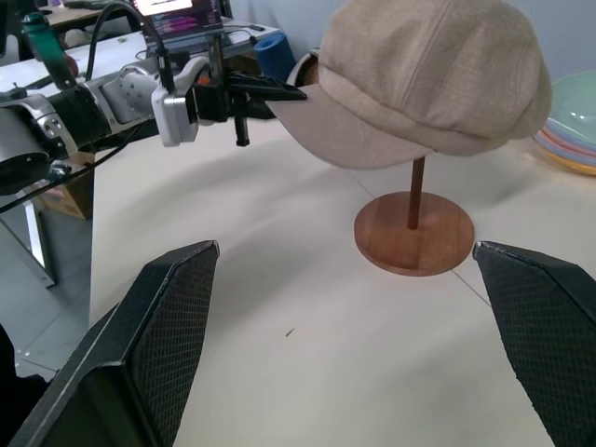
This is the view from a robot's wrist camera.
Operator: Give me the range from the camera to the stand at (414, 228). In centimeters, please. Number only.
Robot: 43.0
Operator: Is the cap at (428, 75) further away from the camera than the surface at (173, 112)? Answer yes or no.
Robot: no
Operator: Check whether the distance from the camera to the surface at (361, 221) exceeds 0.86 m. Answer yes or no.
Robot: no
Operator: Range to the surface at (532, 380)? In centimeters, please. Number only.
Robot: 7.8
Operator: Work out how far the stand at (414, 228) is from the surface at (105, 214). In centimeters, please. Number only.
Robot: 45.6
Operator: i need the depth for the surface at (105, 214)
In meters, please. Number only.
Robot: 0.570
